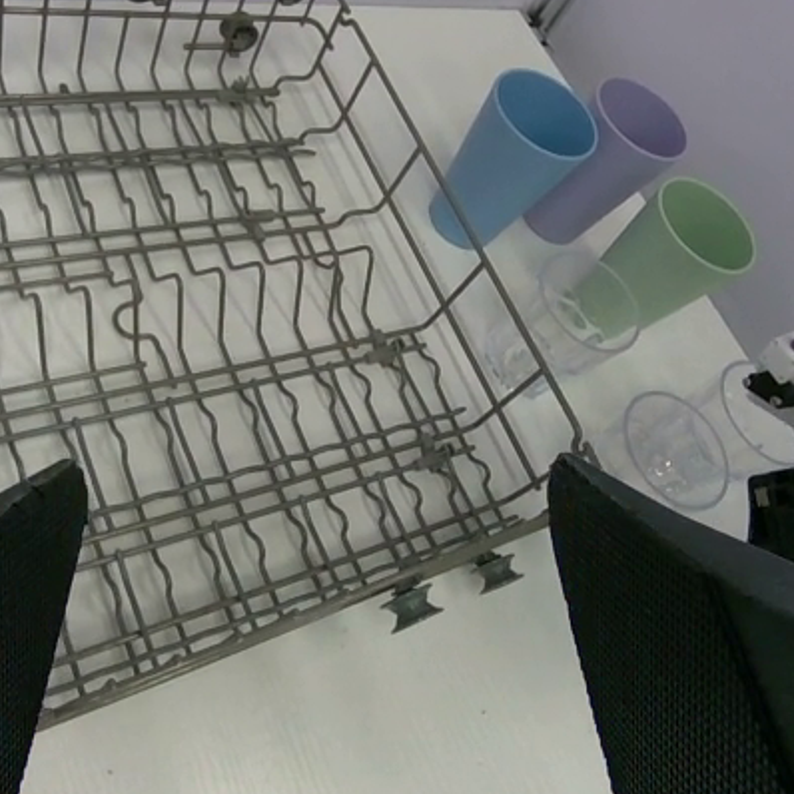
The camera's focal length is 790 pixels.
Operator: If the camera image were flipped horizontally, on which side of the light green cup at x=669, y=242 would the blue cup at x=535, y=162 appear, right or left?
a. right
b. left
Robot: a.
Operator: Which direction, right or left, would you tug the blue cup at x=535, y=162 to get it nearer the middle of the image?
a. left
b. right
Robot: a.
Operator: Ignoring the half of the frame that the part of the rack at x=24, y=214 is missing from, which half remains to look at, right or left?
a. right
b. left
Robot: b.
